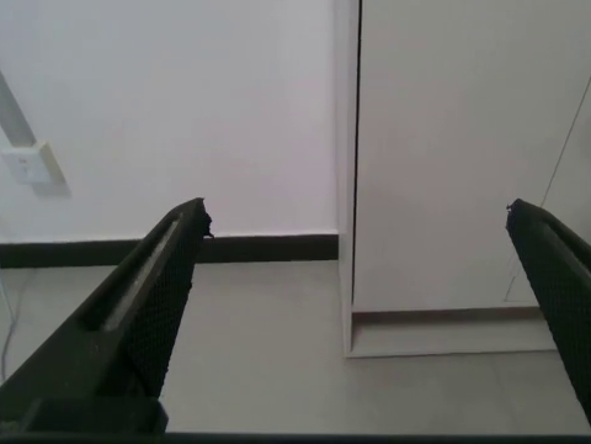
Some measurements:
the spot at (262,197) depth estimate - 0.75 m
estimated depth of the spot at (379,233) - 0.49 m
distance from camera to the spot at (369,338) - 0.67 m
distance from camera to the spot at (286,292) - 0.77 m
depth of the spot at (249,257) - 0.82 m
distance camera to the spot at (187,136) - 0.68 m
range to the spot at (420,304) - 0.57 m
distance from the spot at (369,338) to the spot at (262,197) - 0.31 m
